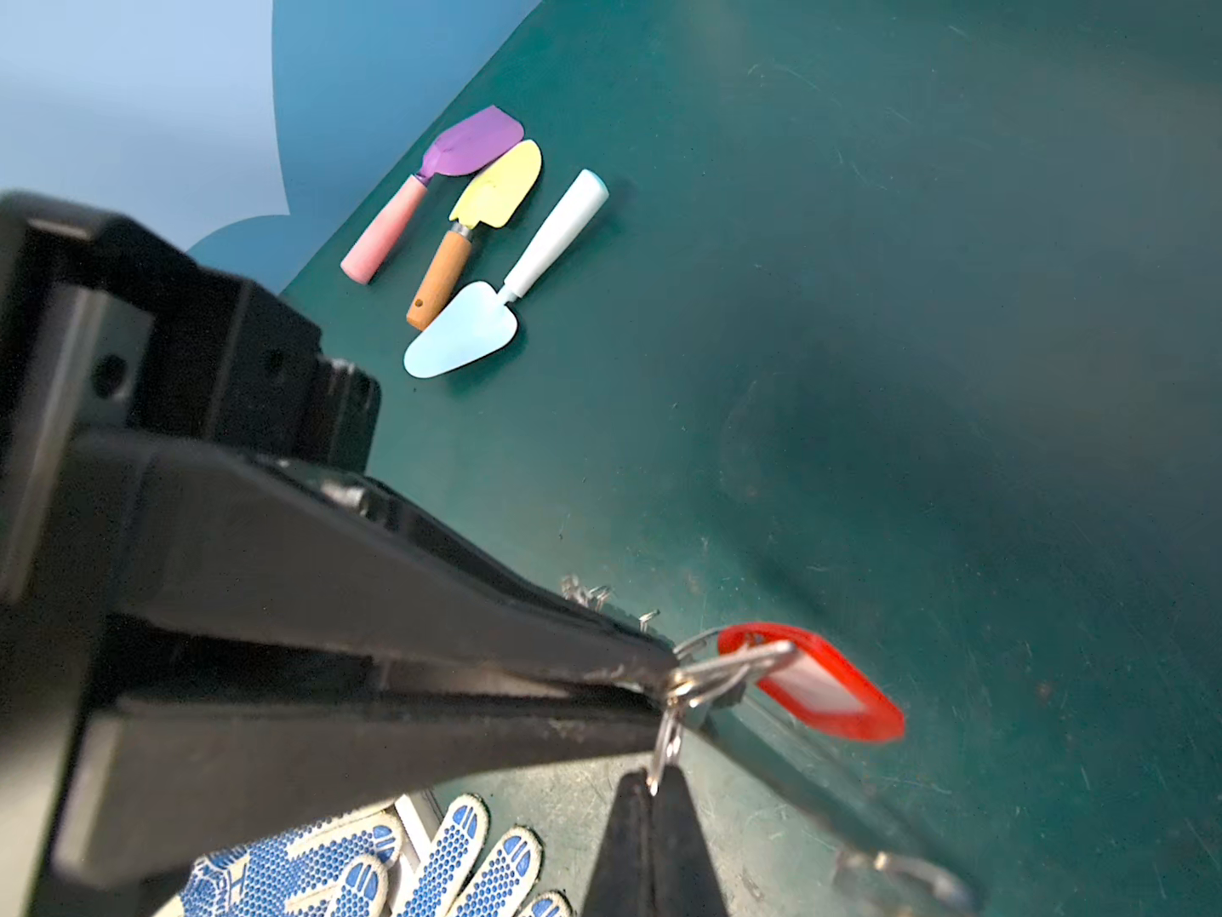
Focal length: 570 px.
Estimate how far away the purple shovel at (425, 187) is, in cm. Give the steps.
Physical span ≈ 20.1 cm
Edges: (341, 266), (506, 113)
Span in the image = sqrt((506 - 341)^2 + (266 - 113)^2) = 225 px
Distance from the camera = focal length * physical span / span in the image = 570 * 20.1 / 225 = 50.9 cm
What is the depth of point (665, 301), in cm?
41.0
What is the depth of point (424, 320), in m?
0.469
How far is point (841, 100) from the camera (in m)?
0.412
